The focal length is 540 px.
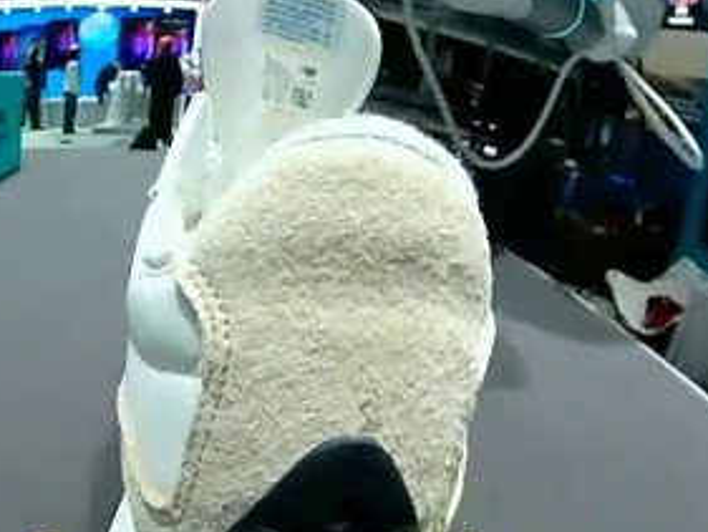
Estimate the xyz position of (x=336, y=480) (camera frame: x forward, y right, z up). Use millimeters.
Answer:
(68, -2, -29)

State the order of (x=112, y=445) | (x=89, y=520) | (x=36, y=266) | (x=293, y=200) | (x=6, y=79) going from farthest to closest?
(x=6, y=79)
(x=36, y=266)
(x=112, y=445)
(x=89, y=520)
(x=293, y=200)

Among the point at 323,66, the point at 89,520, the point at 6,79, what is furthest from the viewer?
the point at 6,79

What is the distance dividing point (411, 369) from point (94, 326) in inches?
8.98

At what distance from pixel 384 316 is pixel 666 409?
0.314 metres

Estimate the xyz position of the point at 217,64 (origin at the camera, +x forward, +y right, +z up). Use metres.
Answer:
(0.181, -0.047, 0.075)

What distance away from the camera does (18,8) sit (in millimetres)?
5167

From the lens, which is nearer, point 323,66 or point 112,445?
point 112,445

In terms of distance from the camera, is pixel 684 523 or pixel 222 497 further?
pixel 684 523

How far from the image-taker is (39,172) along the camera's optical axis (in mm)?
615

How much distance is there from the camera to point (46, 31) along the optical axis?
210.98 inches

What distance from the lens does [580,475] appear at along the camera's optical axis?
21.1cm

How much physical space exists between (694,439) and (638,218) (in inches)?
126.04

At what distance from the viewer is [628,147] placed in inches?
119.28

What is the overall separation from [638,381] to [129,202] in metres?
0.485

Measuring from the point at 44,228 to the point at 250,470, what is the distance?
0.414 meters

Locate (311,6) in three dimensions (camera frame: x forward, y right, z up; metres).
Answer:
(0.184, -0.013, 0.098)

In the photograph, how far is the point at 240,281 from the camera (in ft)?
0.229

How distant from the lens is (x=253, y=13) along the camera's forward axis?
0.603ft

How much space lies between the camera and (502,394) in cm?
27.0

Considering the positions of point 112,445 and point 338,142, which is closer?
point 338,142

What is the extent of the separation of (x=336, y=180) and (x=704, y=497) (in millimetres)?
261

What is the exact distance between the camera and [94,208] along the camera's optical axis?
1.563 ft
